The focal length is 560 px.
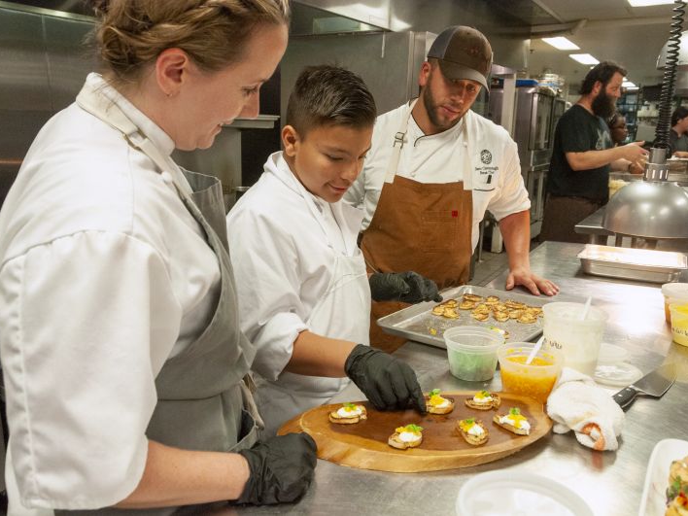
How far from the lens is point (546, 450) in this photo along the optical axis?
108 centimetres

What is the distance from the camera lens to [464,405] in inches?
47.9

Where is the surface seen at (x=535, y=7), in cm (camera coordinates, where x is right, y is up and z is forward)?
(248, 324, 720)

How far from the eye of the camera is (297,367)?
1375 mm

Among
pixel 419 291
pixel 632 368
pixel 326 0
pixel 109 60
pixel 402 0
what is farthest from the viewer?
pixel 402 0

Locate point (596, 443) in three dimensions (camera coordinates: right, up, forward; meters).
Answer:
(0.48, -0.36, 1.07)

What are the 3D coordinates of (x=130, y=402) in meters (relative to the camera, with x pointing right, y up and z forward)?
(-0.25, -0.17, 0.66)

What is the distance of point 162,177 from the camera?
833 mm

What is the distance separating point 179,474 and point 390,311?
4.63ft

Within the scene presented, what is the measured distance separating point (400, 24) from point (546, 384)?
15.3 ft

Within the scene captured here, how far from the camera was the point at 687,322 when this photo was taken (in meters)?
1.62

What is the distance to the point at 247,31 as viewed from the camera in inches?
32.8

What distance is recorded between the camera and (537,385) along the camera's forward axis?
4.07 feet

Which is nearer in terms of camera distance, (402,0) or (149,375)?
(149,375)

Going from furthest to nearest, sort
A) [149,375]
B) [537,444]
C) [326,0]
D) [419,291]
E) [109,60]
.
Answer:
[326,0]
[419,291]
[537,444]
[109,60]
[149,375]

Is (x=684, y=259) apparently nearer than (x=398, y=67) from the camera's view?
Yes

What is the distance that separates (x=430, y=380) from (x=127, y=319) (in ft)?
3.04

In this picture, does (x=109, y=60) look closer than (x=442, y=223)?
Yes

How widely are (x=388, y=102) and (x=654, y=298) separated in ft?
8.76

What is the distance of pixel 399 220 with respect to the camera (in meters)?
2.36

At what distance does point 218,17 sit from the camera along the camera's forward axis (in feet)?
2.61

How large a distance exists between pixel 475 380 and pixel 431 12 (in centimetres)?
527

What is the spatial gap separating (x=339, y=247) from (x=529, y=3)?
22.4ft
